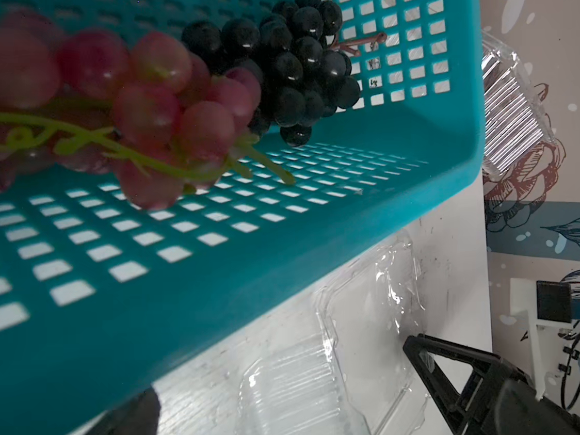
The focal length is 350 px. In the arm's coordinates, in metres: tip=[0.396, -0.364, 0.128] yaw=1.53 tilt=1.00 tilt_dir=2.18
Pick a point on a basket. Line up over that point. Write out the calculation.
Basket: at (316, 240)
Going straight down, the gripper lands at: (147, 325)
Gap right in the picture ≈ -0.003 m
Gap up in the picture ≈ 0.040 m
Picture right, in the arm's axes = (cos(yaw), sin(yaw)) = (cos(1.53), sin(1.53)) = (0.041, 0.999)
Picture up, in the arm's axes = (-sin(yaw), cos(yaw)) = (-0.999, 0.041)
Move = gap right × picture right + gap up × picture up = -0.003 × (0.041, 0.999) + 0.040 × (-0.999, 0.041) = (-0.040, -0.001) m
Target = tip + move = (0.396, -0.364) + (-0.040, -0.001) = (0.356, -0.365) m
Length of the move = √((-0.040)² + (-0.001)²) = 0.040 m
Lined up already (within 0.02 m)? 0.040 ≥ 0.02, so no
